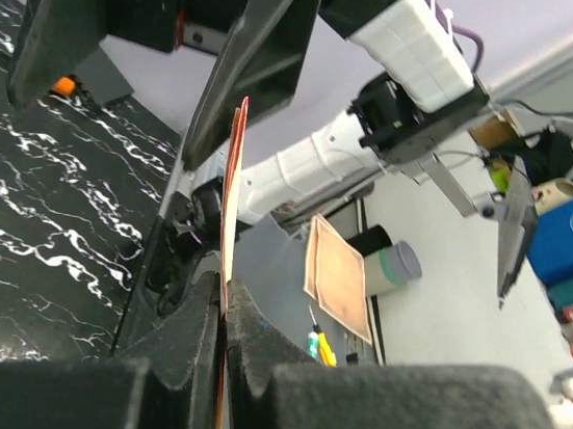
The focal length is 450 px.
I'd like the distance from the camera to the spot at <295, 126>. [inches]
34.7 in
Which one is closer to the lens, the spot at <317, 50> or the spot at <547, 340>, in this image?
the spot at <317, 50>
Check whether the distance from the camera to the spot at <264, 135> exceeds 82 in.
nope
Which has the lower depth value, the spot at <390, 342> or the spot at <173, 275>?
the spot at <173, 275>
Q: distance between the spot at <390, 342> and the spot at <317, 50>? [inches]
90.4 in
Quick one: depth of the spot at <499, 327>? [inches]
95.4 in
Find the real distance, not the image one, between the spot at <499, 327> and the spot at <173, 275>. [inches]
87.5 in
